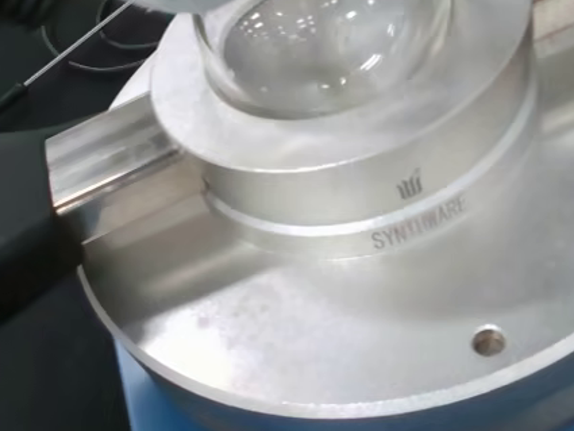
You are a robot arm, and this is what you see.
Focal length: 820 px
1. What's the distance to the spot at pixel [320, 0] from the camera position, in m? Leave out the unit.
0.154
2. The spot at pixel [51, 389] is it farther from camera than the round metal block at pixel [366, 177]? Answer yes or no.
Yes
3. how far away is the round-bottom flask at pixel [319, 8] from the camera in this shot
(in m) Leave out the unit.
0.154
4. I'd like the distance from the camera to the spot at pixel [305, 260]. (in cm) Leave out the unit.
16.9
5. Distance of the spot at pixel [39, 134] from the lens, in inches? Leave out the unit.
7.3
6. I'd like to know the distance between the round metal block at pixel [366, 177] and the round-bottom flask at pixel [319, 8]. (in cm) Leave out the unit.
3.3
